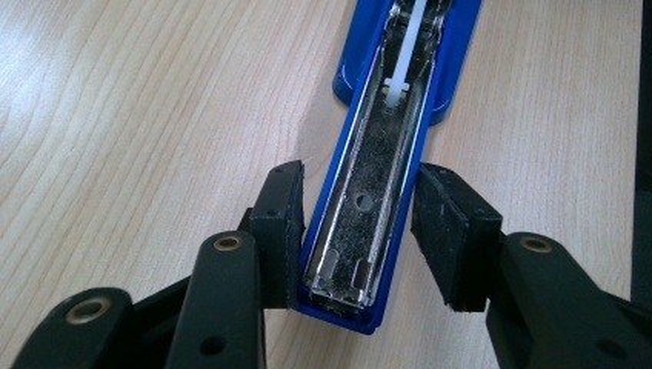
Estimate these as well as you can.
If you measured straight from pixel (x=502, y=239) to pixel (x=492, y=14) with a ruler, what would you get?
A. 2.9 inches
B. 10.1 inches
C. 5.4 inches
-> C. 5.4 inches
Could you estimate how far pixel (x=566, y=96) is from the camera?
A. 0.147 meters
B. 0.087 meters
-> A. 0.147 meters
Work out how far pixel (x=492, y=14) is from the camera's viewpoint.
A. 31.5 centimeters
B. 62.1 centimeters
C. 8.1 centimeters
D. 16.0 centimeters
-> D. 16.0 centimeters
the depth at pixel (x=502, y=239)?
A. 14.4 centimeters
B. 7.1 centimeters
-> B. 7.1 centimeters
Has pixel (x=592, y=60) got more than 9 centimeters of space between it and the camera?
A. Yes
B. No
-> A. Yes
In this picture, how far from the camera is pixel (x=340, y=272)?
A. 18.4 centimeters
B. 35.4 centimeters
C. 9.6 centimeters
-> C. 9.6 centimeters
